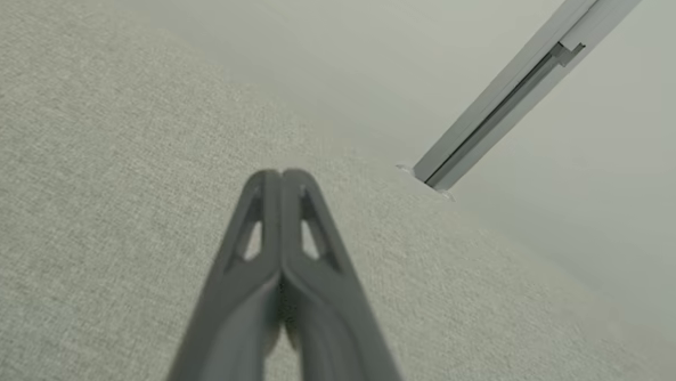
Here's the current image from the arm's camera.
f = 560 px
Pixel x=49, y=183 is how far from pixel x=177, y=56 (mm)?

A string stretched from pixel x=177, y=56 to pixel x=49, y=183 would measure 196 millimeters.

Range to pixel x=397, y=258 (mm)?

The depth of pixel x=397, y=258 is 354 millimeters.

Compute the depth of pixel x=177, y=56 in camera coordinates. Give it in mm.

Pixel x=177, y=56 has a depth from the camera of 410 millimeters.

Measure how far pixel x=397, y=258 and pixel x=124, y=167 are from each other. Give it in mm.

The vector from pixel x=397, y=258 to pixel x=124, y=167 has a length of 173 millimeters.

Of pixel x=616, y=17 and pixel x=169, y=278, which lies nearer to the camera?

Of pixel x=169, y=278 and pixel x=616, y=17, the one nearer the lens is pixel x=169, y=278.

Quick one: depth of pixel x=49, y=183 (mm)?

Measured from the camera, pixel x=49, y=183 is 240 millimeters away.

Is the camera more than 500 millimeters away from pixel x=124, y=167?

no

I need to know: is pixel x=632, y=164 over 490 millimeters from the camera?

yes

